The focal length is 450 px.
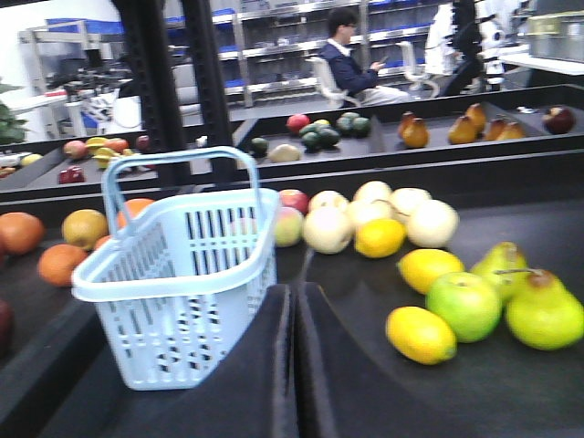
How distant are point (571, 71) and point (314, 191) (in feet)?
5.52

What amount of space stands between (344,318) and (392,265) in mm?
156

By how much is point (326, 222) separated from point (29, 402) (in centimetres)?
47.4

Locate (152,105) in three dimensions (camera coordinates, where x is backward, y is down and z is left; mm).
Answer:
(-1009, -224, 304)

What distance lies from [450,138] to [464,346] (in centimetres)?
90.0

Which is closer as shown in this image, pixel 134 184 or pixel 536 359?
pixel 536 359

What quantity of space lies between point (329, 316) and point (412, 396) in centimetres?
2.9

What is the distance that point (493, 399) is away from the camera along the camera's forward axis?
44.8 centimetres

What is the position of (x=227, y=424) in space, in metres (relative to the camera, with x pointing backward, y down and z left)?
(-0.060, 0.029, 0.008)

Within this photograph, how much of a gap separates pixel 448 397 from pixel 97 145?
5.536 feet

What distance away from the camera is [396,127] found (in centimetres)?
163.0

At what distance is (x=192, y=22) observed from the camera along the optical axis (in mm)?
929

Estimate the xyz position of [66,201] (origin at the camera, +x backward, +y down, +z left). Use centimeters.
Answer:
(-107.6, -1.1, 52.7)

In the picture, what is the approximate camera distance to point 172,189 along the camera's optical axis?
1.04m

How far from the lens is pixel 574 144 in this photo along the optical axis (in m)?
1.02

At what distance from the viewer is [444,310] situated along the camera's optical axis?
51.4cm

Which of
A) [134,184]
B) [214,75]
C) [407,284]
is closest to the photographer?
[407,284]

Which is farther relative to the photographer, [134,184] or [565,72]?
[565,72]

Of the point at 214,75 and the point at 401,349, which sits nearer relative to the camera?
the point at 401,349

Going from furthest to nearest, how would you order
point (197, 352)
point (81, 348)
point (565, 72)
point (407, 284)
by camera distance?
point (565, 72)
point (407, 284)
point (81, 348)
point (197, 352)

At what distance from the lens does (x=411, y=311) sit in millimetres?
520

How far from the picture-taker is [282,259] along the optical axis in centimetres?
79.2

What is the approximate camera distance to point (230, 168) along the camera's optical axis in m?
1.05
